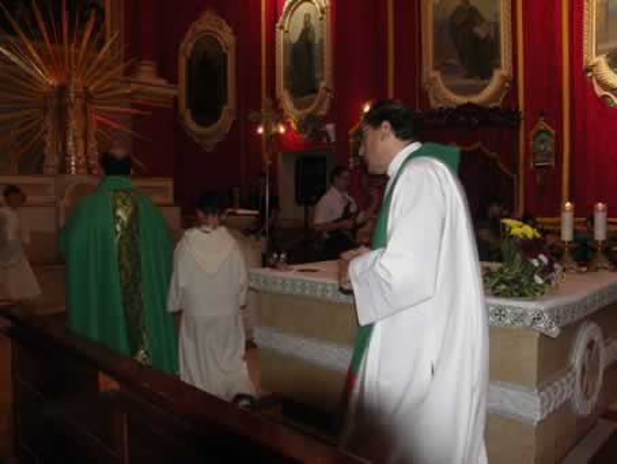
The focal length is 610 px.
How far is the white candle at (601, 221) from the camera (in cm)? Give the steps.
Endpoints: (600, 201), (600, 241)
Actual size ≈ 25.2 cm
Apparent size = 241 − 201 = 40 px
Depth = focal length × actual size / apparent size = 610 × 25.2 / 40 = 384.3 cm
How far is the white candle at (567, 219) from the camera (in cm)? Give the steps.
Endpoints: (567, 201), (566, 242)
Actual size ≈ 26.3 cm
Apparent size = √((567 − 566)² + (242 − 201)²) = 41 px
Depth = focal length × actual size / apparent size = 610 × 26.3 / 41 = 391.3 cm
